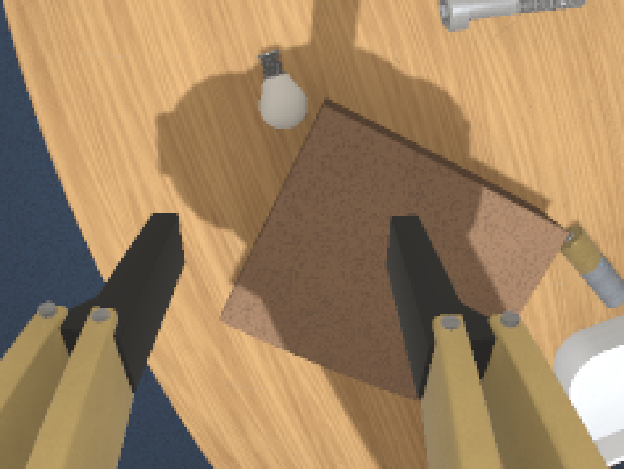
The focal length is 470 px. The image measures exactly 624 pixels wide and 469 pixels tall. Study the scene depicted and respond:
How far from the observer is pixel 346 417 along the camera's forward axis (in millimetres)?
344

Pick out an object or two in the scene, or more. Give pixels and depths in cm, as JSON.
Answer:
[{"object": "bolt", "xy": [506, 1], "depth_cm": 21.8}, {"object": "box", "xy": [340, 248], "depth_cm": 24.0}, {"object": "bulb", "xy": [280, 96], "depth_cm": 23.9}, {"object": "battery", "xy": [593, 267], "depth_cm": 27.0}]

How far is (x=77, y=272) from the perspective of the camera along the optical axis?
4.458 feet

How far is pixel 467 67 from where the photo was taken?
0.251m

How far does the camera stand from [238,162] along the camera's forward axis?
0.913 ft
